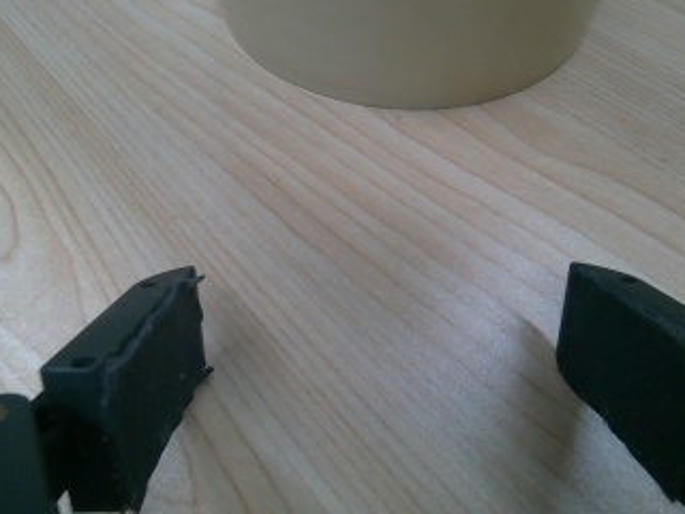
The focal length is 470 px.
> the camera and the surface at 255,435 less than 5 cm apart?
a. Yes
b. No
b.
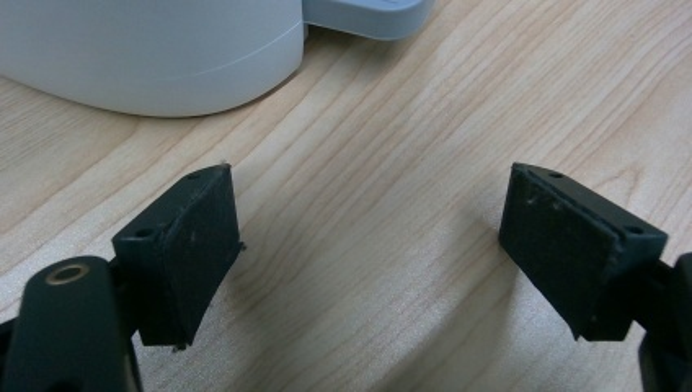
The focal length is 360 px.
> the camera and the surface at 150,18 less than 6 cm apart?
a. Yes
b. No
b.
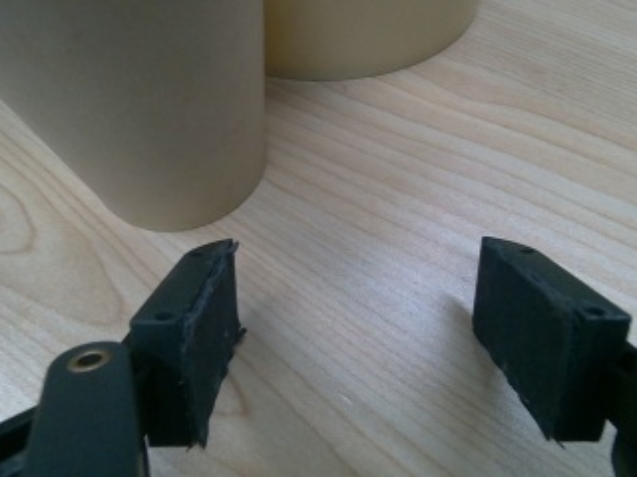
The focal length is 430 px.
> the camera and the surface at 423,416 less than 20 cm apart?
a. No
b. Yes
b.
